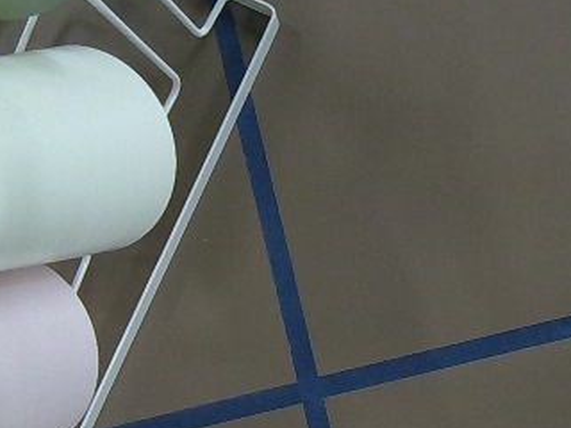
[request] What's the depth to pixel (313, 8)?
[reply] About 40 cm from the camera.
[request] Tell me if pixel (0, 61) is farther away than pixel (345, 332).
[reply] no
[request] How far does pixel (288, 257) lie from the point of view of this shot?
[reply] Maybe 39 cm.
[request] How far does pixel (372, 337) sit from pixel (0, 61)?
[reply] About 19 cm.
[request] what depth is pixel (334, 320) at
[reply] Around 38 cm.
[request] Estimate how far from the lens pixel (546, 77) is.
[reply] Roughly 38 cm.
